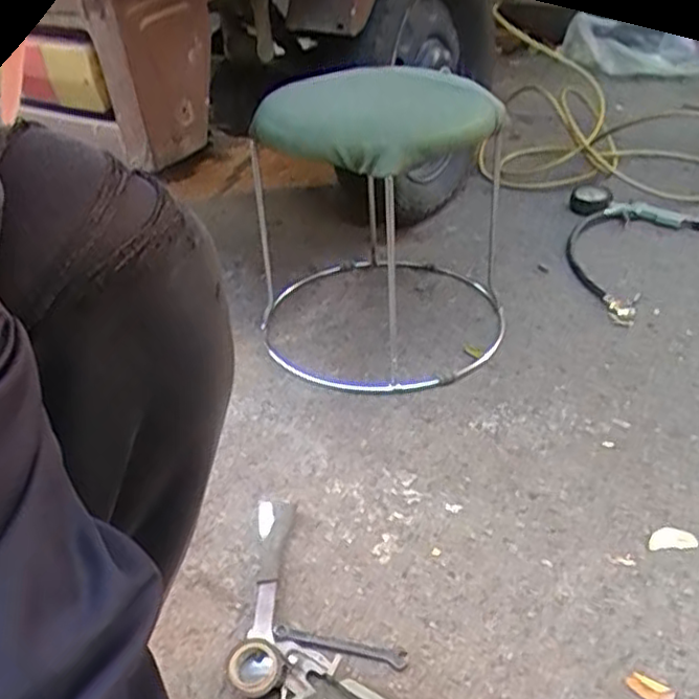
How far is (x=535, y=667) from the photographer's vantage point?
606 mm

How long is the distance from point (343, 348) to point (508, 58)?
1100mm

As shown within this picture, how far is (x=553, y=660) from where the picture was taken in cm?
61.1

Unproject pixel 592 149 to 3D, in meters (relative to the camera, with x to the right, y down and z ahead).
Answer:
(0.421, -0.346, 1.252)

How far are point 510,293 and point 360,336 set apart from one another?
0.751 ft

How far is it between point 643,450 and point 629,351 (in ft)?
0.593

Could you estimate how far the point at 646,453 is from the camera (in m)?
0.798

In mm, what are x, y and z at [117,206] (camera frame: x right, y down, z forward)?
(-75, -46, 234)

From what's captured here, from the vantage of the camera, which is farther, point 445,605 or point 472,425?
point 472,425

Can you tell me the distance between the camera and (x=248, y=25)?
0.969 meters

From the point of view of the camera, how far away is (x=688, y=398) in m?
0.867

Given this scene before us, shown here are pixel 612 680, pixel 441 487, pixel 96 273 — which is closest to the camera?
pixel 96 273

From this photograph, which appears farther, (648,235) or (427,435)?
(648,235)

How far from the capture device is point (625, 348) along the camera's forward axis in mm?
951

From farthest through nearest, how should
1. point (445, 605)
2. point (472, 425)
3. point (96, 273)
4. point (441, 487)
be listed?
point (472, 425)
point (441, 487)
point (445, 605)
point (96, 273)

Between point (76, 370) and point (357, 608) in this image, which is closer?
point (76, 370)

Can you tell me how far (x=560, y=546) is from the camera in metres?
0.701

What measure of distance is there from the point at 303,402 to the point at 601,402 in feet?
1.182

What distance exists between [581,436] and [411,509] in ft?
0.735

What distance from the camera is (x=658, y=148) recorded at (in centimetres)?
127.7

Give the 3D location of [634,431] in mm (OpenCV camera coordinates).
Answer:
(326, 94, 828)

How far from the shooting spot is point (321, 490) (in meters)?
0.778

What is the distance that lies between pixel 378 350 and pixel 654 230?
517 millimetres
